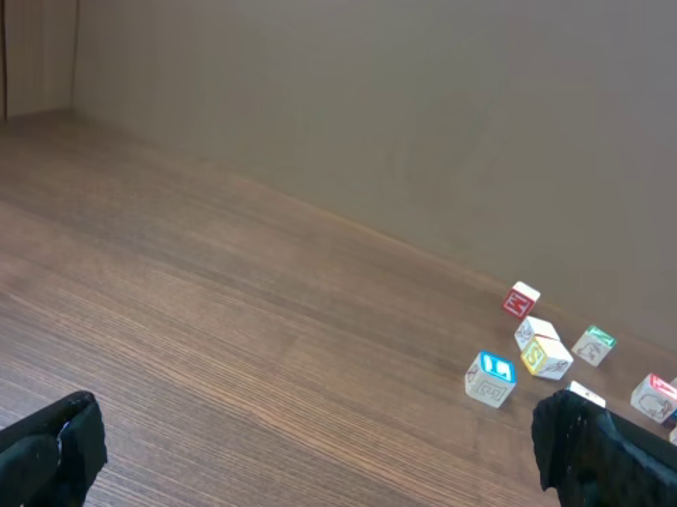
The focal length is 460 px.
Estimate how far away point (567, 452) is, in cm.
8.7
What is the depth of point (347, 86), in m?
0.56
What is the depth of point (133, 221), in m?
0.46
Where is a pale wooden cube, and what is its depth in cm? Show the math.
Position in the image: (490, 379)
Edges: (479, 401), (501, 358)
Apparent span = √((501 − 479)² + (401 − 358)²) = 48 px
True span ≈ 4.1 cm
Depth = focal length × true span / apparent span = 460 × 4.1 / 48 = 39.3 cm
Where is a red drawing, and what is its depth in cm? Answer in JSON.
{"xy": [518, 303], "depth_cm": 53.9}
